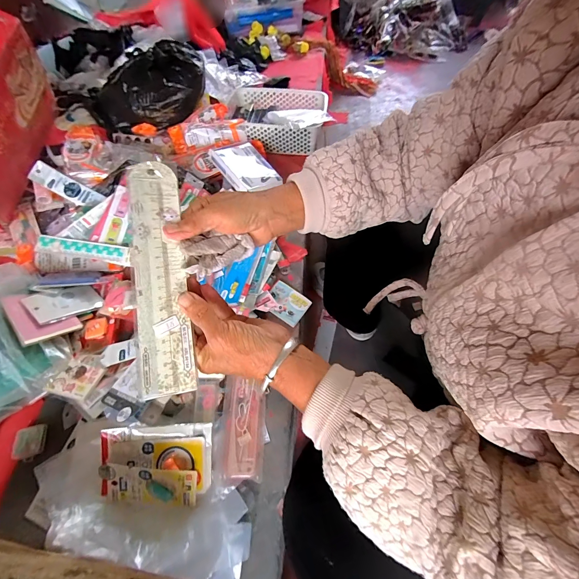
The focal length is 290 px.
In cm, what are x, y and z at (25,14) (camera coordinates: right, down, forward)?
(-104.8, -109.4, 114.7)

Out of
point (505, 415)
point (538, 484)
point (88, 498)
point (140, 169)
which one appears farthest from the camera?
point (88, 498)

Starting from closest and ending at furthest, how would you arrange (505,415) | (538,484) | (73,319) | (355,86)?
(505,415), (538,484), (73,319), (355,86)

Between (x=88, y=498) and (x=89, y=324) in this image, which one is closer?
(x=88, y=498)

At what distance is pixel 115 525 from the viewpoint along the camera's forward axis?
41.8cm

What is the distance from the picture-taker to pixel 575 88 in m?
0.140

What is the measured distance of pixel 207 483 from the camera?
0.436 m

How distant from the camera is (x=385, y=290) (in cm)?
35.7

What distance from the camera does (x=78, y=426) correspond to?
0.484m

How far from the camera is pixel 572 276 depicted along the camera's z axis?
13.6 centimetres

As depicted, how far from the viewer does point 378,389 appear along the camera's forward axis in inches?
8.98

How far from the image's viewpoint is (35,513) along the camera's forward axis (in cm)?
44.7

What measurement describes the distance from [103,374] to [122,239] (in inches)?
11.58

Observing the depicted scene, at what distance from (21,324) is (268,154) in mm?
719

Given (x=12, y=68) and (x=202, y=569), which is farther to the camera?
(x=12, y=68)

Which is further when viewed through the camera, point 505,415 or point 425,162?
point 425,162

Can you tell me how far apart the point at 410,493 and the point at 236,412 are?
1.161ft

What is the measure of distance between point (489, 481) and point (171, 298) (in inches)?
10.91

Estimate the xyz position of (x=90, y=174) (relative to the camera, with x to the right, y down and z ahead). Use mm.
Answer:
(-471, -273, 684)

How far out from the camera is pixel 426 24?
159.2 centimetres

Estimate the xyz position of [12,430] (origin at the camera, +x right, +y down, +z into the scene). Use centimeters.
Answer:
(-47.7, 24.3, 49.6)

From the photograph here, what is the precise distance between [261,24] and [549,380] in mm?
1593

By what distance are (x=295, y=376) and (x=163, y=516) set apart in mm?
397
